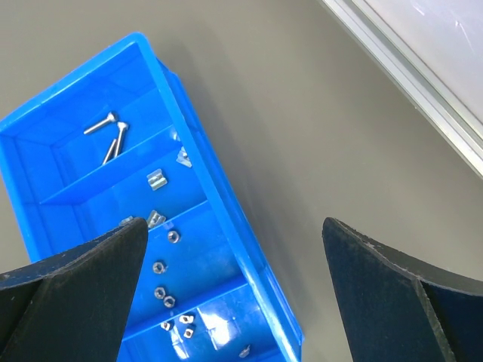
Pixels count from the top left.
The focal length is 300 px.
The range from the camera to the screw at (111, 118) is 36 cm.
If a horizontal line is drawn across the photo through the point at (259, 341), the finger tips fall above it.
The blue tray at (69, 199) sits 27 cm from the gripper's fingertips.
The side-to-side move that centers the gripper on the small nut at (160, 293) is 9 cm to the left.
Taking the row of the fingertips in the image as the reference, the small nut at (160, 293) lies below it.
